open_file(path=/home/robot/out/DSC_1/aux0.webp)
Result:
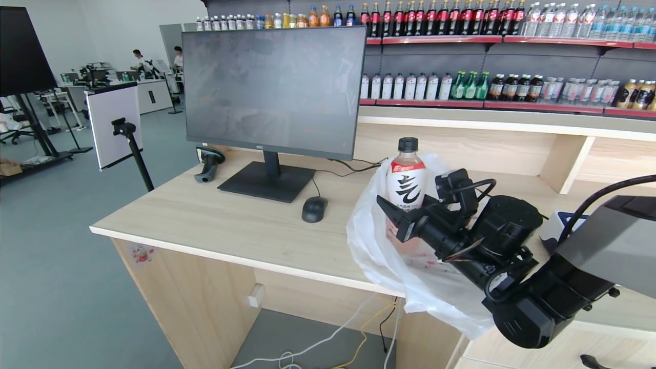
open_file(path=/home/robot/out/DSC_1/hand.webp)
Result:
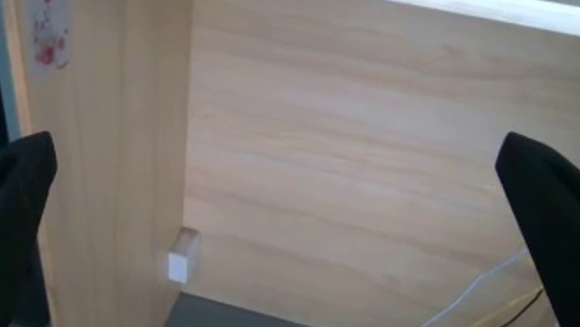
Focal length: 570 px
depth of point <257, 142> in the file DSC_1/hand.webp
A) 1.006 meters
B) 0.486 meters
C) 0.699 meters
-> A
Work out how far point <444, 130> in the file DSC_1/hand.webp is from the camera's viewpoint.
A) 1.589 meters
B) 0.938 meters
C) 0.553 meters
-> B
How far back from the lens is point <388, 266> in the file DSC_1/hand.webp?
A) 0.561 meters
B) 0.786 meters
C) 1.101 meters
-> C
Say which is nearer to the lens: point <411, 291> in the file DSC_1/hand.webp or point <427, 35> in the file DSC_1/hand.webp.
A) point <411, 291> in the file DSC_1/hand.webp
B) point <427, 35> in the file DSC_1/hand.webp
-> B
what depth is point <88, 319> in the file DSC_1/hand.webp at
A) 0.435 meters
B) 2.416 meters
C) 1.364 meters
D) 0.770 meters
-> D
